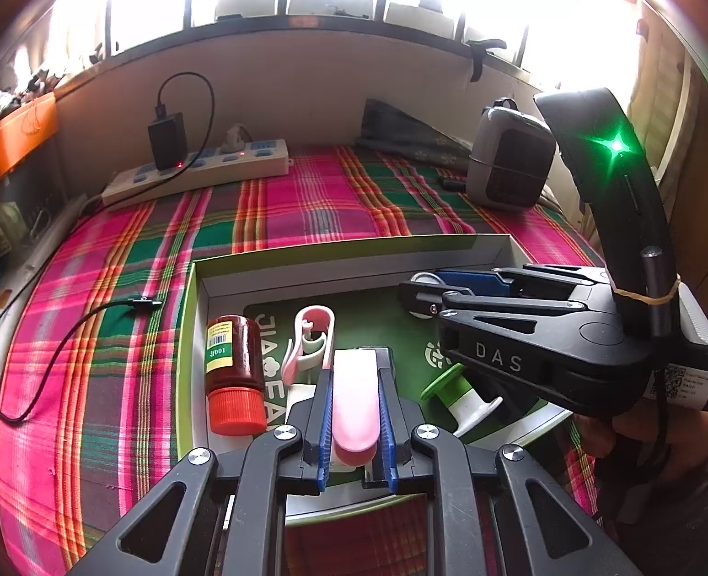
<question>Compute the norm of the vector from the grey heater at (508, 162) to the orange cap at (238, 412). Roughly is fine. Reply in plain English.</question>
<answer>As the crow flies, the grey heater at (508, 162) to the orange cap at (238, 412) is 0.35m.</answer>
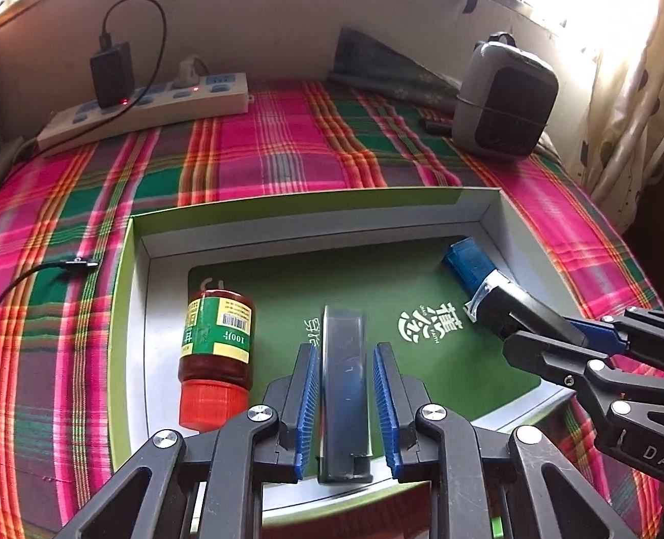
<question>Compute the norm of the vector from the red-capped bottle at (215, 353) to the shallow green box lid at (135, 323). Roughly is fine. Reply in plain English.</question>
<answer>As the crow flies, the red-capped bottle at (215, 353) to the shallow green box lid at (135, 323) is 0.06m.</answer>
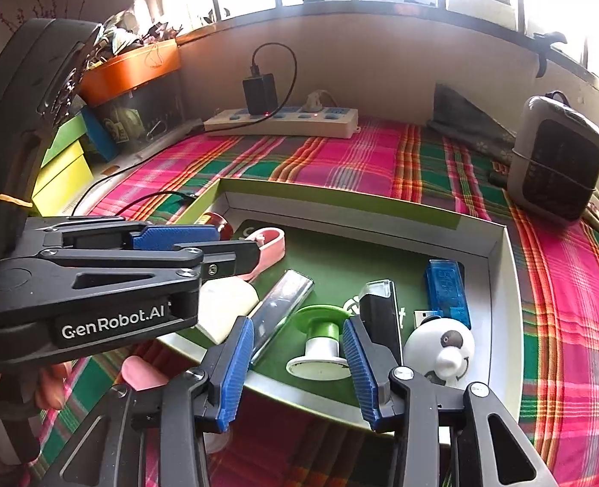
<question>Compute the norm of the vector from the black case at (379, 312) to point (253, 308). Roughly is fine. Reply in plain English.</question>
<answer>As the crow flies, the black case at (379, 312) to point (253, 308) is 0.08m.</answer>
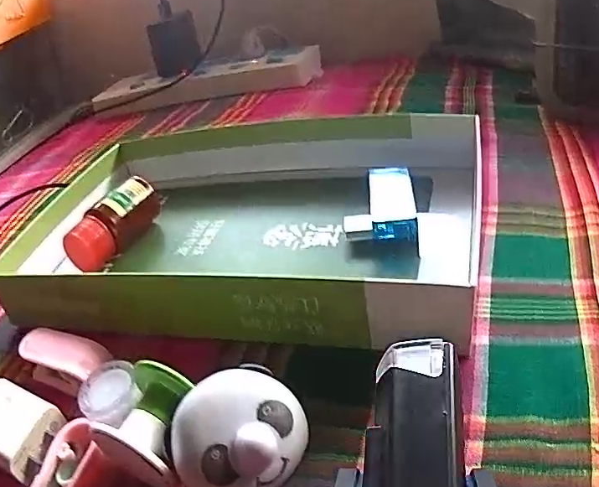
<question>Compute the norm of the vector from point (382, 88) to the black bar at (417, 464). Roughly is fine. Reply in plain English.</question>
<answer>As the crow flies, point (382, 88) to the black bar at (417, 464) is 0.40m.</answer>
